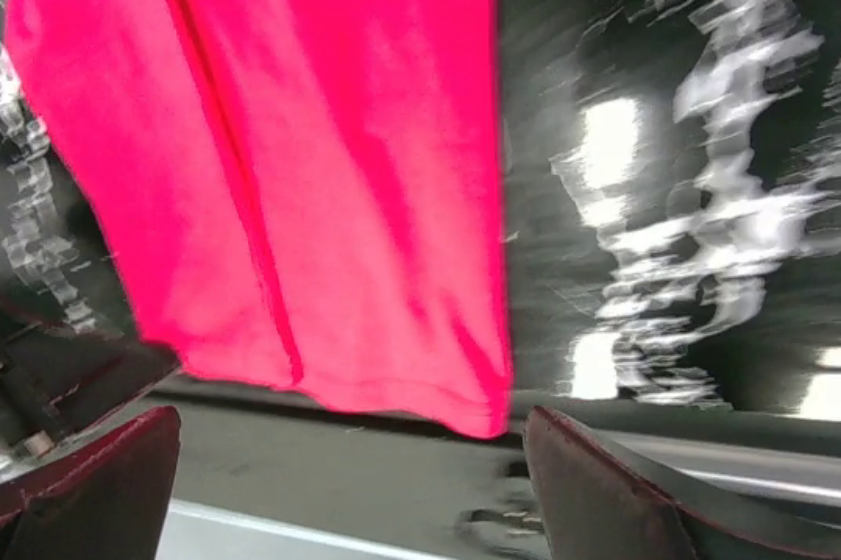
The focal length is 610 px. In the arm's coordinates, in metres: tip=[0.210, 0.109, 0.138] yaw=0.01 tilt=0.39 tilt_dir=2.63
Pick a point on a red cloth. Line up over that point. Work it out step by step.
Red cloth: pixel (273, 124)
Going straight down, the gripper lands at: (461, 194)
Gap right in the image ~ -0.081 m
Gap up in the image ~ 0.019 m
Image right, in the arm's axes = (cos(yaw), sin(yaw)) = (cos(0.01), sin(0.01)) = (1.000, 0.010)
Image up, in the arm's axes = (-sin(yaw), cos(yaw)) = (-0.010, 1.000)
Move = gap right * image right + gap up * image up = -0.081 * (1.000, 0.010) + 0.019 * (-0.010, 1.000) = (-0.081, 0.018) m
New position = tip + move = (0.210, 0.109) + (-0.081, 0.018) = (0.129, 0.127) m
Distance to move = sqrt((-0.081)**2 + 0.018**2) = 0.083 m
Lined up to begin with (within 0.02 m)? 0.083 >= 0.02, so no
